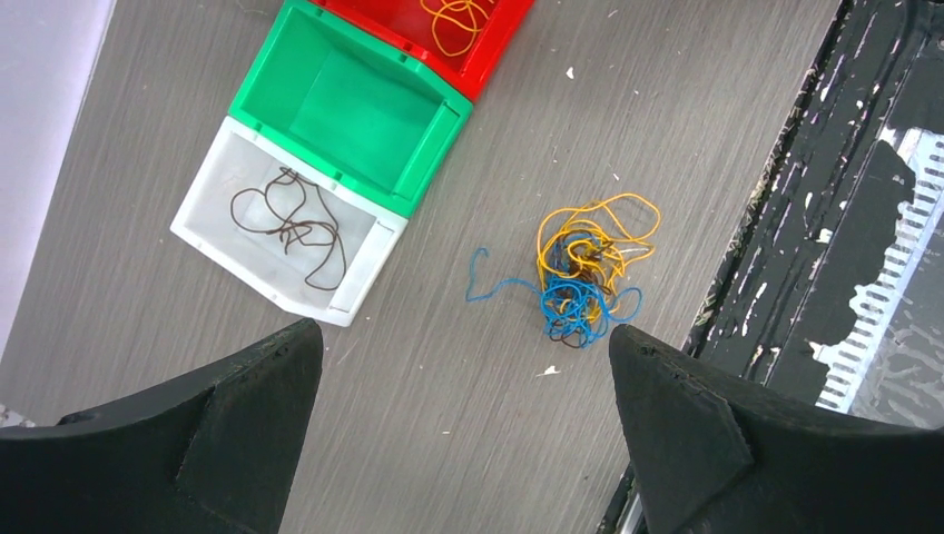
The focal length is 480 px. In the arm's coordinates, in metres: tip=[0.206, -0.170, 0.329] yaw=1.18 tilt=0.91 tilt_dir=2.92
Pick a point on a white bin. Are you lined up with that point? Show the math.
White bin: at (244, 160)
Where the gripper would land if lowered straight down: (537, 294)
Offset right in the image ≈ -0.273 m
Offset up in the image ≈ 0.128 m
Image right, in the arm's axes = (cos(yaw), sin(yaw)) = (cos(1.18), sin(1.18)) = (0.381, 0.925)
Image up, in the arm's axes = (-sin(yaw), cos(yaw)) = (-0.925, 0.381)
Move = offset right × image right + offset up × image up = -0.273 × (0.381, 0.925) + 0.128 × (-0.925, 0.381) = (-0.222, -0.204) m
Goal = tip + move = (0.206, -0.170) + (-0.222, -0.204) = (-0.016, -0.374) m
Length of the move = √((-0.222)² + (-0.204)²) = 0.301 m
Lined up (within 0.02 m)? 0.301 ≥ 0.02, so no
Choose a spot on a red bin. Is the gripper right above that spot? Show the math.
Red bin: at (453, 33)
Where the gripper would land if lowered straight down: (537, 294)
Offset right in the image ≈ -0.079 m
Offset up in the image ≈ 0.252 m
Image right, in the arm's axes = (cos(yaw), sin(yaw)) = (cos(1.18), sin(1.18)) = (0.381, 0.925)
Image up, in the arm's axes = (-sin(yaw), cos(yaw)) = (-0.925, 0.381)
Move = offset right × image right + offset up × image up = -0.079 × (0.381, 0.925) + 0.252 × (-0.925, 0.381) = (-0.263, 0.023) m
Goal = tip + move = (0.206, -0.170) + (-0.263, 0.023) = (-0.057, -0.147) m
Length of the move = √((-0.263)² + 0.023²) = 0.264 m
Lined up (within 0.02 m)? 0.264 ≥ 0.02, so no
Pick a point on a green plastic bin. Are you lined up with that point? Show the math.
Green plastic bin: at (338, 97)
Where the gripper would land if lowered straight down: (537, 294)
Offset right in the image ≈ -0.199 m
Offset up in the image ≈ 0.199 m
Image right, in the arm's axes = (cos(yaw), sin(yaw)) = (cos(1.18), sin(1.18)) = (0.381, 0.925)
Image up, in the arm's axes = (-sin(yaw), cos(yaw)) = (-0.925, 0.381)
Move = offset right × image right + offset up × image up = -0.199 × (0.381, 0.925) + 0.199 × (-0.925, 0.381) = (-0.260, -0.108) m
Goal = tip + move = (0.206, -0.170) + (-0.260, -0.108) = (-0.054, -0.278) m
Length of the move = √((-0.260)² + (-0.108)²) = 0.282 m
Lined up (within 0.02 m)? 0.282 ≥ 0.02, so no
